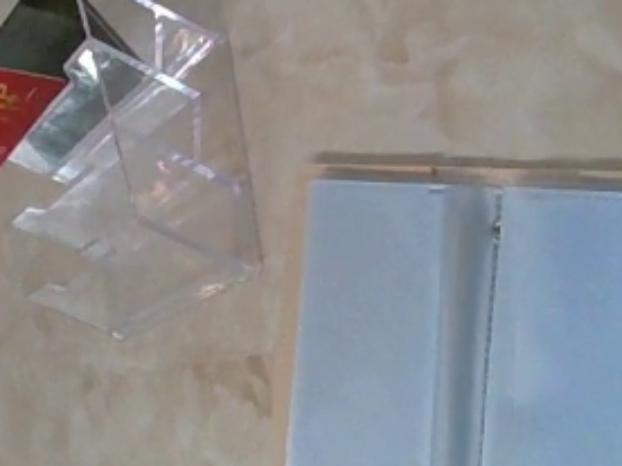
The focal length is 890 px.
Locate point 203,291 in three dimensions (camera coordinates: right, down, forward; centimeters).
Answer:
(-4.0, 2.1, 33.4)

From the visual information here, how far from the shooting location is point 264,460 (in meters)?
0.302

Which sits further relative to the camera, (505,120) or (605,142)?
(505,120)

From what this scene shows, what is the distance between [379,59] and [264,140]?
0.060 m

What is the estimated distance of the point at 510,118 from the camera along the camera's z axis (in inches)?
9.06

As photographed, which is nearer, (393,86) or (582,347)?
(582,347)

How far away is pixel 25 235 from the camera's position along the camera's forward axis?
48.4cm

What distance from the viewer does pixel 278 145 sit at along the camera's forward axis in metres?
0.306

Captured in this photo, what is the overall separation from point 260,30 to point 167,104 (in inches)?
1.70

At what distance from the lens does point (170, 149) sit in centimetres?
31.0

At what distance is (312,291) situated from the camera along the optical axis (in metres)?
0.274

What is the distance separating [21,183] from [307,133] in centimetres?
25.7

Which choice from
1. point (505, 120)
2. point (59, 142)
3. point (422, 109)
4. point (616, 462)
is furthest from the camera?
point (59, 142)

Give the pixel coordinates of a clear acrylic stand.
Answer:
[143, 169]

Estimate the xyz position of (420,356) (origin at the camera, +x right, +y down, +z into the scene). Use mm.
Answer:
(27, 31, 240)

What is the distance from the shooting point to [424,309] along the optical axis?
239 mm

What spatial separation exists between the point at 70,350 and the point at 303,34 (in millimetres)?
211

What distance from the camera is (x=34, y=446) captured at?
0.451m
